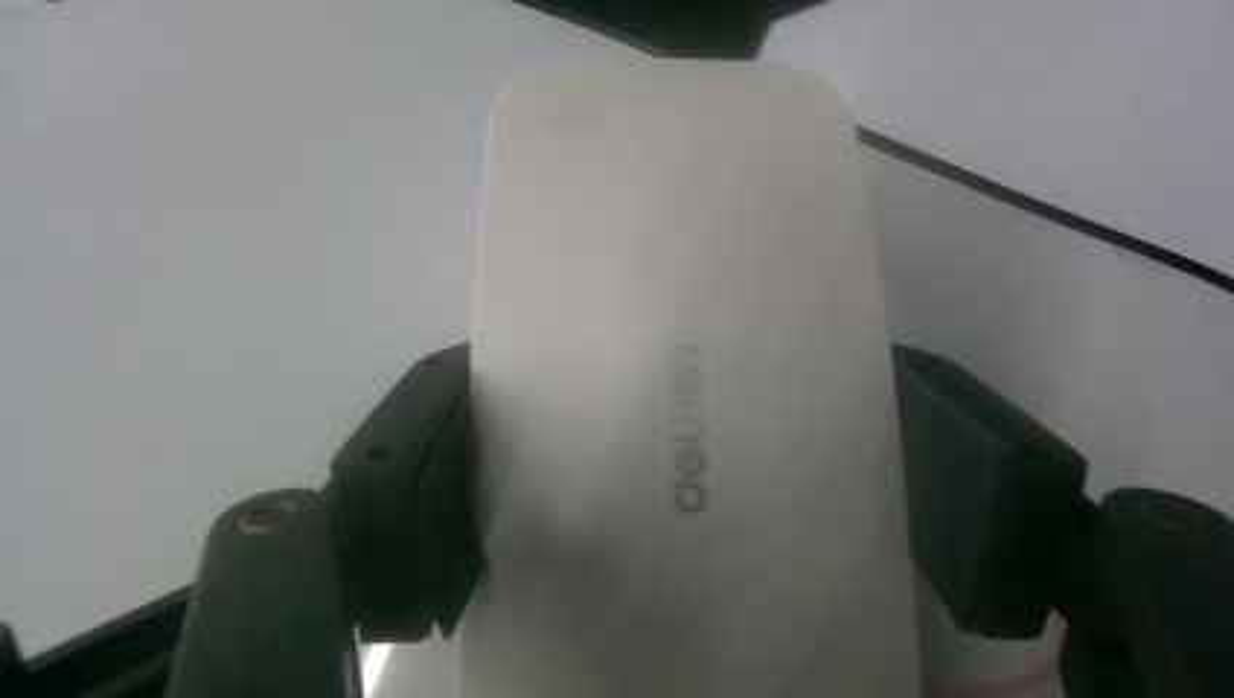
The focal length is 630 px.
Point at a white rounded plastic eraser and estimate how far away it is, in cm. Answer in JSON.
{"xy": [691, 487], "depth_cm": 8.4}
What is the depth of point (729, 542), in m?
0.083
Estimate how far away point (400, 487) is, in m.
0.068
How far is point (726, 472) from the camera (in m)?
0.085
